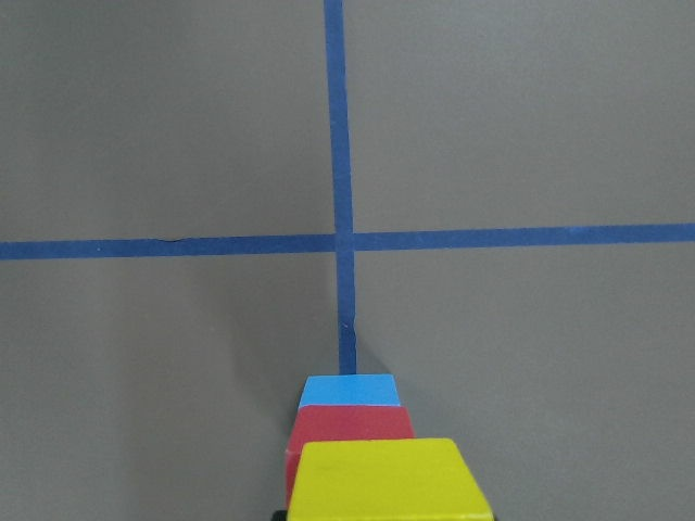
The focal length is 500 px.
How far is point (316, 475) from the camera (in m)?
0.15
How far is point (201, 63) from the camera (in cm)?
27.2
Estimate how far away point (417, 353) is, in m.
0.28
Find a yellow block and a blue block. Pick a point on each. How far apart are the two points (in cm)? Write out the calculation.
Yellow block: pixel (384, 480), depth ≈ 14.4 cm
Blue block: pixel (380, 393), depth ≈ 25.0 cm
Gap in the image plane ≈ 0.6 cm
Depth gap = 25.0 - 14.4 = 10.6 cm
Distance = √(gap in the image plane² + depth gap²) = √(0.6² + 10.6²) = 10.6 cm
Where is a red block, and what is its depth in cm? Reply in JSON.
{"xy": [319, 422], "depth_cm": 21.6}
